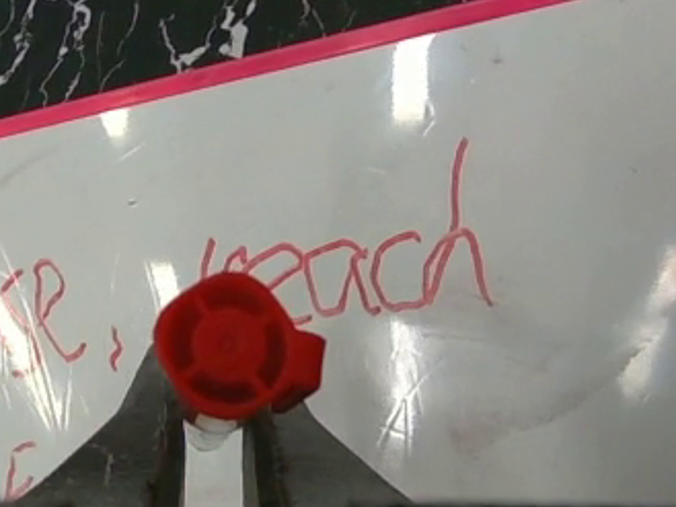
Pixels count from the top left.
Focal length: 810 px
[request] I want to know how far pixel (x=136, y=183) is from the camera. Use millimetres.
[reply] Maybe 247 mm.
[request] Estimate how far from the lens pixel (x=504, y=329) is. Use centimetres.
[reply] I'd say 23.0 cm.
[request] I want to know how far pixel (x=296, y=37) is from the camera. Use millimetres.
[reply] Estimated at 488 mm.
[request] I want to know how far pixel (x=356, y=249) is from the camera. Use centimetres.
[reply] 23.5 cm.
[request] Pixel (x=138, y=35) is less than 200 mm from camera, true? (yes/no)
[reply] no
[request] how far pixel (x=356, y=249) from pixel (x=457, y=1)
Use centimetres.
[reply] I'd say 27.1 cm.
